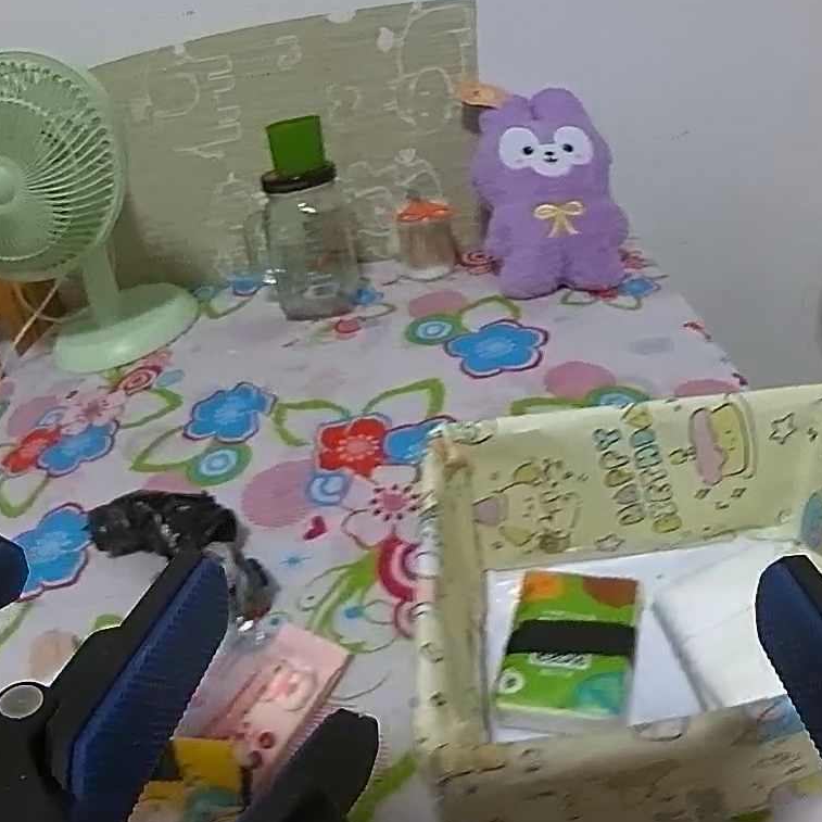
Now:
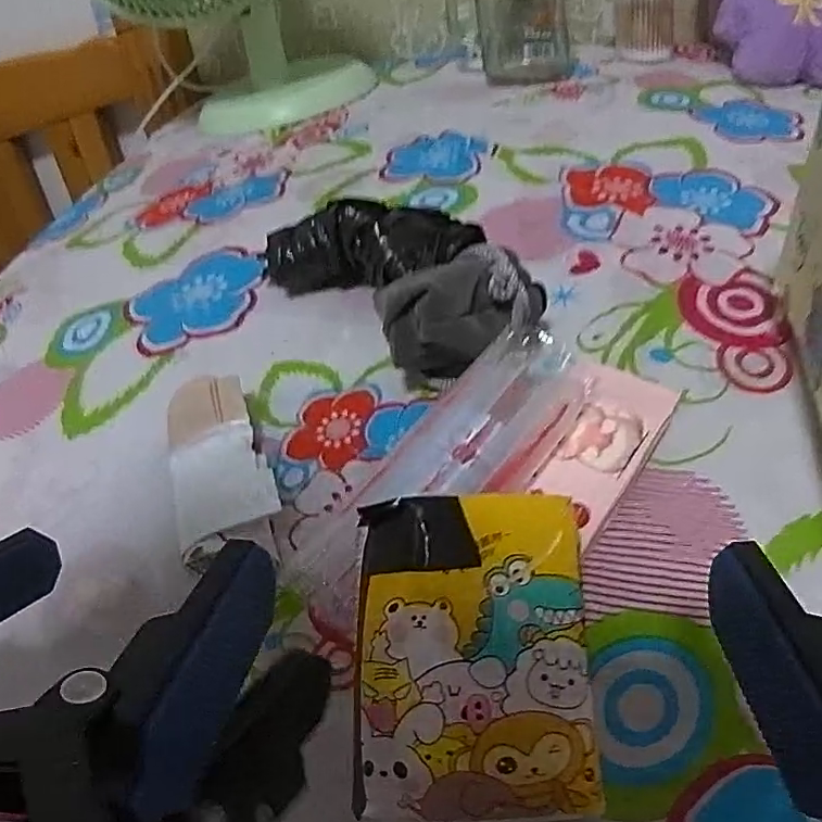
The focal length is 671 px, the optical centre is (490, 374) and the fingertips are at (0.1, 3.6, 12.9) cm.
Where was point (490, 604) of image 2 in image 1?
[188, 800]
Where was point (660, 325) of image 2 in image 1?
[358, 585]
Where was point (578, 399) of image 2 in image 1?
[276, 658]
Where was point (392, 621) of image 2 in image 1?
[142, 808]
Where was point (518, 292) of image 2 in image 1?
[240, 580]
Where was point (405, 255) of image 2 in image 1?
[178, 538]
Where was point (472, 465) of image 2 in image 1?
[200, 709]
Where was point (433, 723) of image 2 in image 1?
out of view
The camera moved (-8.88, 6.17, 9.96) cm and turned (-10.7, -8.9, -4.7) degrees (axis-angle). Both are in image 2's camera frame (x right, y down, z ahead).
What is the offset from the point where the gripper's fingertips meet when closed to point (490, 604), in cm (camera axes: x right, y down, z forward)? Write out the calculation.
Match in image 1: (188, 800)
Lens distortion: too large to triangulate
Depth ~ 13.3 cm
Right of the camera ~ 0.0 cm
Down from the camera ~ 4.8 cm
Offset = (right, down, depth) - fingertips = (0.0, 4.8, 13.3) - (0.1, 3.6, 12.9) = (-0.1, 1.2, 0.4) cm
If I closed now, would that point be between the fingertips? maybe
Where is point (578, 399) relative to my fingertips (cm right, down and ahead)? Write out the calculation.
Match in image 1: (276, 658)
Lens distortion: too large to triangulate
Depth ~ 20.8 cm
Right of the camera = (x - centre x) * depth / focal length = (578 - 490) * 20.8 / 671 = 2.7 cm
Down from the camera = (y - centre y) * depth / focal length = (399 - 374) * 20.8 / 671 = 0.8 cm
Offset = (right, down, depth) - fingertips = (2.7, 0.8, 20.8) - (0.1, 3.6, 12.9) = (2.6, -2.8, 7.9) cm
If I closed now, would that point be between the fingertips? no
